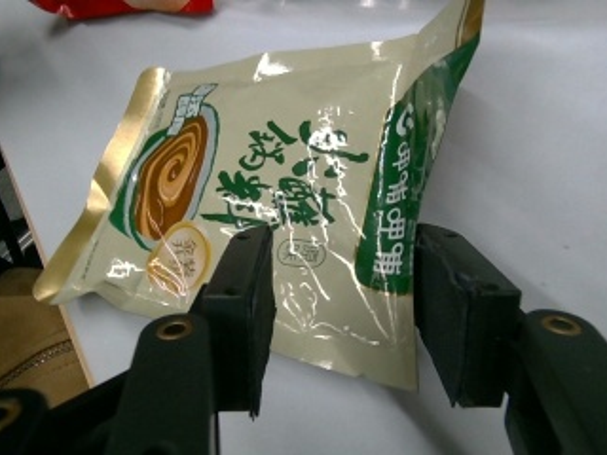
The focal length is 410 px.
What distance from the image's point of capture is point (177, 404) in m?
0.05

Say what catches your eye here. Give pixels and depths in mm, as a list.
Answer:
- pouch (287,171): 155 mm

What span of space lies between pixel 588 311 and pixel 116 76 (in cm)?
25.0

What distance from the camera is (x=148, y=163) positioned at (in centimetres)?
18.6

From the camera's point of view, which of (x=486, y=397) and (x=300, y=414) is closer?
(x=486, y=397)

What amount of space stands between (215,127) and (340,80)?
5.6 cm

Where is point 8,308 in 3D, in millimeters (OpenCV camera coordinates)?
(-156, 43, 219)

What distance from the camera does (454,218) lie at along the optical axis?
13.5 cm

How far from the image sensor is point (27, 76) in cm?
27.6

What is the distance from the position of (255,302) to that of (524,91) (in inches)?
4.96

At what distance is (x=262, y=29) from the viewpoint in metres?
0.21

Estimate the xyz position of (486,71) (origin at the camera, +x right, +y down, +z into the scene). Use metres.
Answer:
(0.069, -0.059, 0.153)

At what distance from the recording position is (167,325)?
71mm

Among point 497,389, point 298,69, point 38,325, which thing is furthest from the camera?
point 38,325

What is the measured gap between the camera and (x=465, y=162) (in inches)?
5.56

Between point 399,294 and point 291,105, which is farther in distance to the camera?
point 291,105

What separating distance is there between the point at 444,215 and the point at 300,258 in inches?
1.99

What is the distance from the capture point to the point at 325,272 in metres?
0.14
